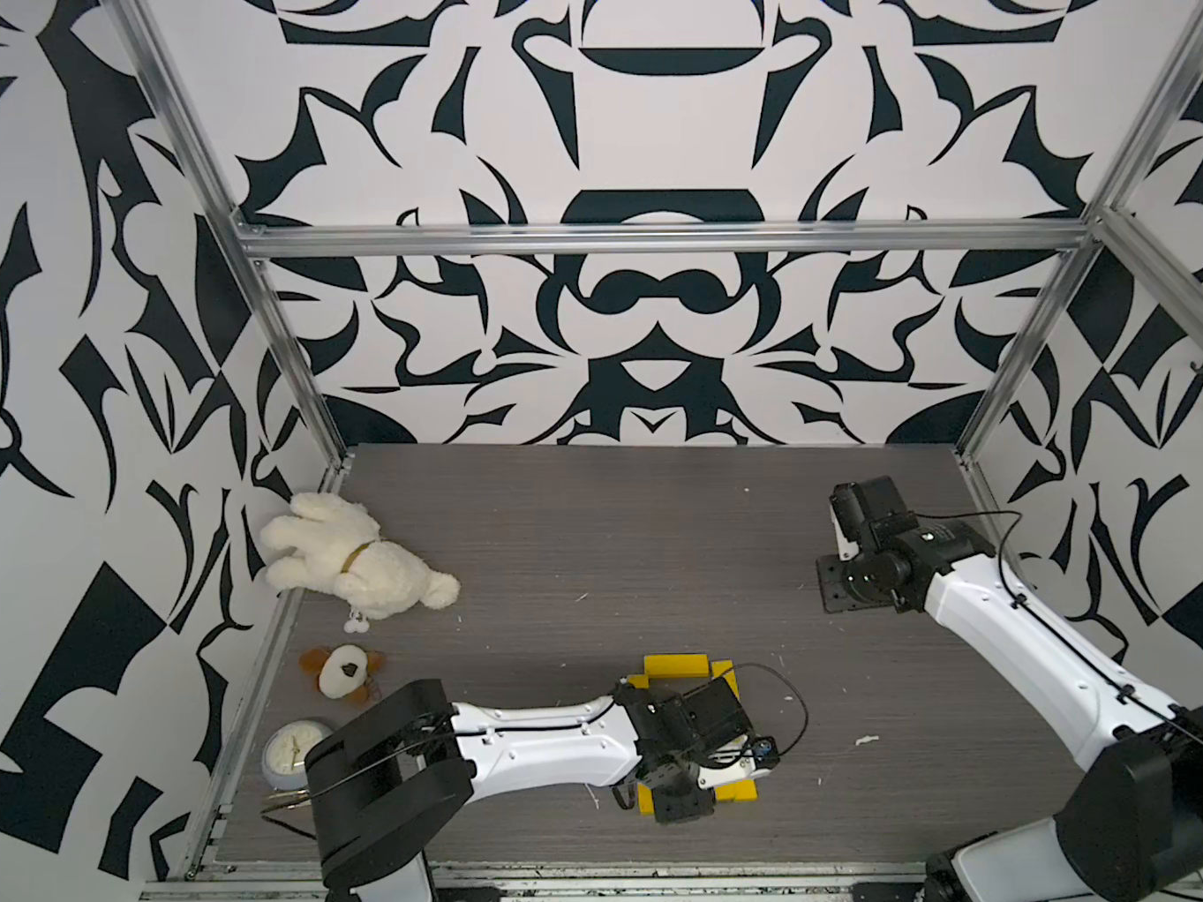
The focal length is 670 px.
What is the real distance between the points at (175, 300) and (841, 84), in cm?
86.1
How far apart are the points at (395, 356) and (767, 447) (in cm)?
68.4
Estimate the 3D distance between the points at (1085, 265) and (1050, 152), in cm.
17.7
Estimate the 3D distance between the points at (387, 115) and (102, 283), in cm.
38.0
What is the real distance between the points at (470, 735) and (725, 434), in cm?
88.6
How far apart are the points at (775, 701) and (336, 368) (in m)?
0.885
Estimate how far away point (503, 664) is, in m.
0.952
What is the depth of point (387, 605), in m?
0.948
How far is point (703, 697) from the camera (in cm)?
66.4
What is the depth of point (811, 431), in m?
1.253
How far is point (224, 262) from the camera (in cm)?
94.5
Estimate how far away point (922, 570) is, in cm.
57.6
